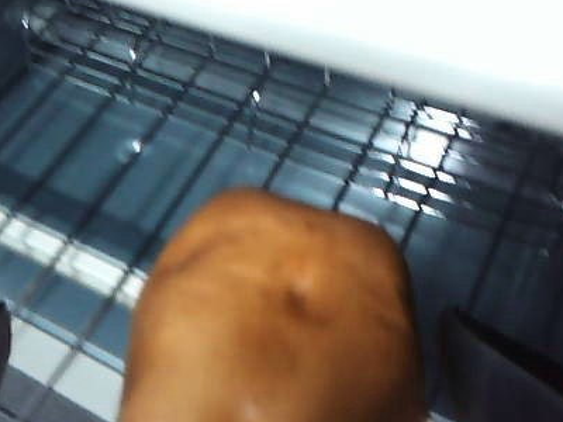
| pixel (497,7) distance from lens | 7 centimetres |
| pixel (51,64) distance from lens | 30 centimetres |
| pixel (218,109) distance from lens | 28 centimetres |
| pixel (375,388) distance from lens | 11 centimetres |
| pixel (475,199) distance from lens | 26 centimetres |
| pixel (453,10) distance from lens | 7 centimetres |
